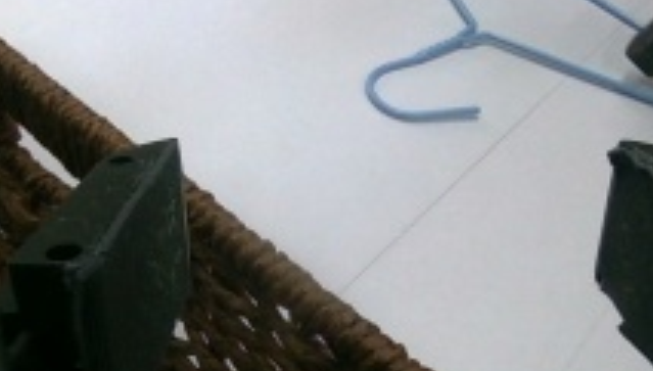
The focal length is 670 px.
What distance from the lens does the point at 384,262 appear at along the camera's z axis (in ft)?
0.961

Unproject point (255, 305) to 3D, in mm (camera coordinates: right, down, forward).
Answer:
(-17, 29, 161)

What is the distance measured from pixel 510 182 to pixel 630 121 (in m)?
0.095

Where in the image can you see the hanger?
(470, 32)

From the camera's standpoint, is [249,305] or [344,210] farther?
[344,210]

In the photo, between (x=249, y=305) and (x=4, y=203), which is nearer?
(x=249, y=305)

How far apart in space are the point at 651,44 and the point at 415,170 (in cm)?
15.8

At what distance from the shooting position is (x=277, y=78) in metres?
0.374

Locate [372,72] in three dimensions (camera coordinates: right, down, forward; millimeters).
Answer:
(27, -64, 385)

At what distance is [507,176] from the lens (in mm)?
335

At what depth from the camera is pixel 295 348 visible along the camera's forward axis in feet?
0.510

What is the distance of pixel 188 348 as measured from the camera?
19.8 cm

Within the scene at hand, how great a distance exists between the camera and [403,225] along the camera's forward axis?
30.8cm

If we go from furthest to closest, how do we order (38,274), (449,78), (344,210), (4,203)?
(449,78)
(344,210)
(4,203)
(38,274)

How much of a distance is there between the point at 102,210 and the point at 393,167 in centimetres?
25.3

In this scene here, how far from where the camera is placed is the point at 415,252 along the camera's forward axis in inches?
11.69

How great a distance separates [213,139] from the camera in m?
0.338

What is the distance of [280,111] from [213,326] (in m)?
0.191
